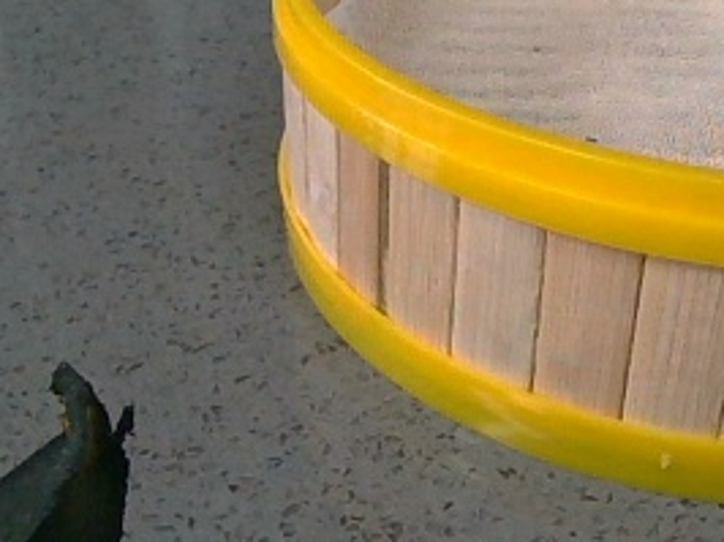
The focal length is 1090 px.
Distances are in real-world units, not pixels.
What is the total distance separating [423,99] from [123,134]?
151mm

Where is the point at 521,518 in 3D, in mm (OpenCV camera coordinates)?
(29, 45, 198)

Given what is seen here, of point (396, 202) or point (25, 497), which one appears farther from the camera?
point (396, 202)

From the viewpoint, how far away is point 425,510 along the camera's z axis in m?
0.200

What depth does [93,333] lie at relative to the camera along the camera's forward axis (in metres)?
0.243

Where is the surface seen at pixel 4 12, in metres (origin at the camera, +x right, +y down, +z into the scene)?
(-0.126, -0.092, 0.395)

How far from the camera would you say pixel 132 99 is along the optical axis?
0.338m

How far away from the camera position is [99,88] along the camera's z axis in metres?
0.343

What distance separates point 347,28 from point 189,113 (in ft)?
0.237

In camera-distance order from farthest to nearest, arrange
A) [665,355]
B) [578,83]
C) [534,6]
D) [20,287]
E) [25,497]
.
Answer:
[534,6] > [578,83] > [20,287] > [665,355] > [25,497]

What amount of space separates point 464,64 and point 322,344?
98 millimetres

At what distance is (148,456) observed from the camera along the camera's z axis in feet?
0.698

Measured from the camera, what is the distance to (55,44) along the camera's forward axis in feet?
1.216

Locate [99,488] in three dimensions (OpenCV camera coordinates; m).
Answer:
(-0.022, 0.018, 0.094)

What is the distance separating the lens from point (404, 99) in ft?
0.634

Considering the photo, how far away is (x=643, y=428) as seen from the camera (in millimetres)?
194

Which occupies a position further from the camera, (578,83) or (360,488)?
(578,83)

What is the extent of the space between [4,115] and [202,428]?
0.153 m

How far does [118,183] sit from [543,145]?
151mm

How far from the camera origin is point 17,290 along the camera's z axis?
0.256 m

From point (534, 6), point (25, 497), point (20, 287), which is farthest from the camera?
point (534, 6)

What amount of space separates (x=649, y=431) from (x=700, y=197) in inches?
1.91

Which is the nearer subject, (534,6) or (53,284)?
(53,284)
